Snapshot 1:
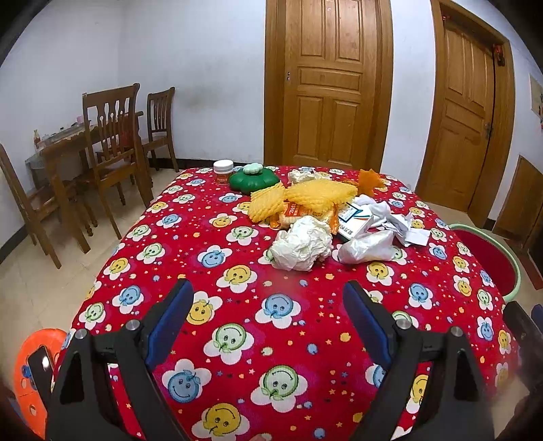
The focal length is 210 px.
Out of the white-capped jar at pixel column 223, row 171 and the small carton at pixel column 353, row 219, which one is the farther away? The white-capped jar.
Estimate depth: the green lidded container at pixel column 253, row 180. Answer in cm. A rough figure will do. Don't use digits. Thirty-seven centimetres.
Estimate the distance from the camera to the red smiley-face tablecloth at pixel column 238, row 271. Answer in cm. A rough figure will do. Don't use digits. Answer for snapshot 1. Twenty-two centimetres.
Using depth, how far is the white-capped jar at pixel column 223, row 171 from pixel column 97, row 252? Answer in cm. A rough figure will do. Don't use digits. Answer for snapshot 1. One hundred twenty-four centimetres.
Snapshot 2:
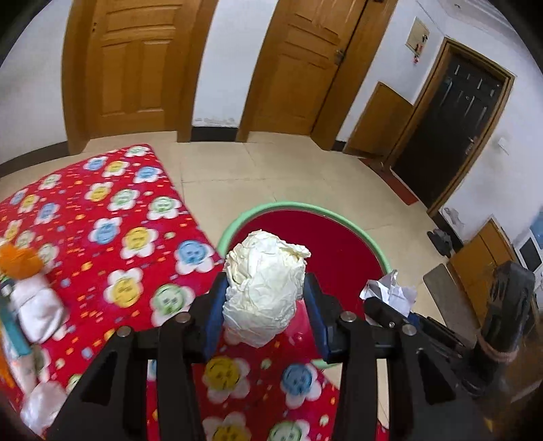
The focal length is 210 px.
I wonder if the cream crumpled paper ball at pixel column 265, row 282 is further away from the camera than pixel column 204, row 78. No.
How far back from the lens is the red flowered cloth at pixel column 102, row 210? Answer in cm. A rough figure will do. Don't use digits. Eighteen centimetres.
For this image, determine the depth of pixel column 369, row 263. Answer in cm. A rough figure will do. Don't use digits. Thirty centimetres.
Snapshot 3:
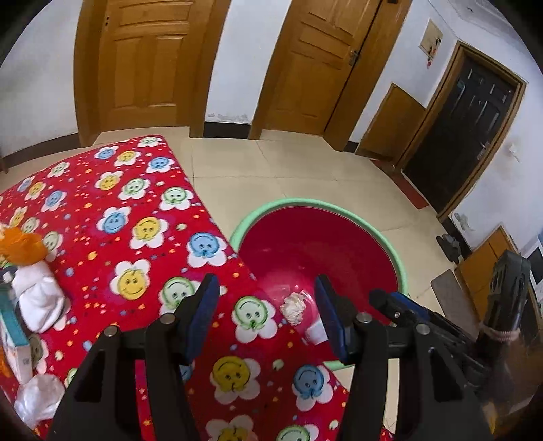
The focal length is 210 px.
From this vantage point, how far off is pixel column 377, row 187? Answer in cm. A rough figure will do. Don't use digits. One hundred sixty-five centimetres.
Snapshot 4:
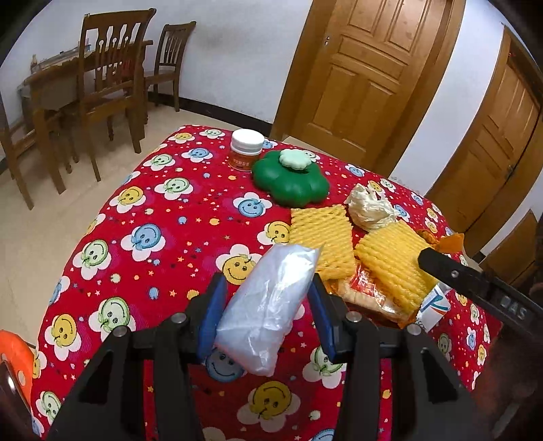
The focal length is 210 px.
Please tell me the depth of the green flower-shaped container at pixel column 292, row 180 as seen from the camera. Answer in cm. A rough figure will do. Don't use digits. Twenty-three centimetres.
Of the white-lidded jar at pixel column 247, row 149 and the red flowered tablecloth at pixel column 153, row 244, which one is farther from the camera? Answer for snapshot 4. The white-lidded jar.
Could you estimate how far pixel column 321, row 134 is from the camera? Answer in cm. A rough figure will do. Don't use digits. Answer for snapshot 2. One hundred ninety-two centimetres.
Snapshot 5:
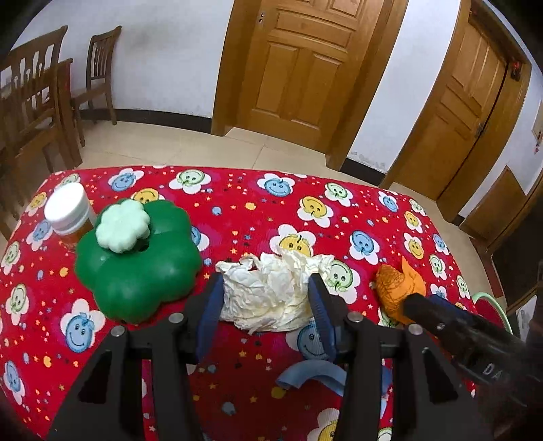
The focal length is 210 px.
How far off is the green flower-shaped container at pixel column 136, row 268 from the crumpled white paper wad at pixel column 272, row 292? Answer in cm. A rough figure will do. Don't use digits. Eight centimetres.
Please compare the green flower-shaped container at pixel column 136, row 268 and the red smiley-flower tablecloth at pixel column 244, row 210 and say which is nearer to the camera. The green flower-shaped container.
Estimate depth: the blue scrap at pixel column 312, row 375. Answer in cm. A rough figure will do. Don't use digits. Nine centimetres.
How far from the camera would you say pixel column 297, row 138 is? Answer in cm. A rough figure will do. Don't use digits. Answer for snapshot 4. One hundred seventy-two centimetres.
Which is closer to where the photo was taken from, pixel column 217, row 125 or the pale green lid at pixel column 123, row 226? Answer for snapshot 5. The pale green lid at pixel column 123, row 226.
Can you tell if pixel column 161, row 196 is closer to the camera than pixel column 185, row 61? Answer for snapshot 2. Yes.
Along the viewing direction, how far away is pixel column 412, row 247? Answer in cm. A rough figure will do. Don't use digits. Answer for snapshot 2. One hundred thirty-one centimetres.
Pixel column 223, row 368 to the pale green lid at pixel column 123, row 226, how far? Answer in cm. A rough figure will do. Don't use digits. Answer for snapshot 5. Ten centimetres.
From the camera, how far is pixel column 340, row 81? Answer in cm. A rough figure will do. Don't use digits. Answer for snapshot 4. One hundred twenty-five centimetres.
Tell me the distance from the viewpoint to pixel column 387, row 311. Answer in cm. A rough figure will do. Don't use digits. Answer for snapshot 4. Fourteen centimetres.
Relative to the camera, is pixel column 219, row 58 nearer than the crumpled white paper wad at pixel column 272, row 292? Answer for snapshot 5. No.
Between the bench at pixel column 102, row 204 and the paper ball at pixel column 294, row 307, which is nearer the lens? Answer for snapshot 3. The bench.
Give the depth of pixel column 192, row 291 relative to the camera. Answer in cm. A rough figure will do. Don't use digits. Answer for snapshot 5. Twelve centimetres.
